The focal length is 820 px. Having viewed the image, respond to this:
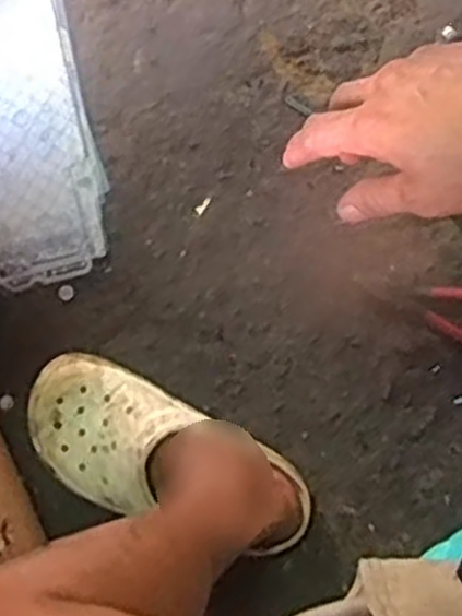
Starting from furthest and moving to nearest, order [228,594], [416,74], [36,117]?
[36,117], [228,594], [416,74]

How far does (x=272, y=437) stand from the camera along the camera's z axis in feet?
2.62

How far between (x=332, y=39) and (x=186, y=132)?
0.581ft

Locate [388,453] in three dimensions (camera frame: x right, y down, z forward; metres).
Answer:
(0.147, 0.131, 0.791)

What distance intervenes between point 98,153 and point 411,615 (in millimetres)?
507

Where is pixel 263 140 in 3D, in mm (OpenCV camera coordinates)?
(32, -167, 809)

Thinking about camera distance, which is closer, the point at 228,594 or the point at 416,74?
the point at 416,74

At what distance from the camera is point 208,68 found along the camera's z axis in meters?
0.81

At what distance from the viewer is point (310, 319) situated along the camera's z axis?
0.80 metres

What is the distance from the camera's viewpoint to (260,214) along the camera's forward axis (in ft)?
2.65

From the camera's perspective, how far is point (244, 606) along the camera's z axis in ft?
2.44

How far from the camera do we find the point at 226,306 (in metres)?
0.81

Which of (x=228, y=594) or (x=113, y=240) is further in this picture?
(x=113, y=240)

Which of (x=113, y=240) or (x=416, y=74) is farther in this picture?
(x=113, y=240)

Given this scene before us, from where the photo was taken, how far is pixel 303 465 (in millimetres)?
793

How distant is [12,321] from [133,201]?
0.524 feet

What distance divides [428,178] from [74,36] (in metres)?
0.57

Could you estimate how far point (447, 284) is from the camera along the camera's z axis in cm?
77.8

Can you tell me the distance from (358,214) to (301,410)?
0.41 metres

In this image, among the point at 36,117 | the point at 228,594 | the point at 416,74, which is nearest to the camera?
the point at 416,74

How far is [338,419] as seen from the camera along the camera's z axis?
796 millimetres

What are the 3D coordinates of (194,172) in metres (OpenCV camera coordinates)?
(-0.036, -0.135, 0.813)

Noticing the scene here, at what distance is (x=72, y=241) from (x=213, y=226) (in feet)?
0.45
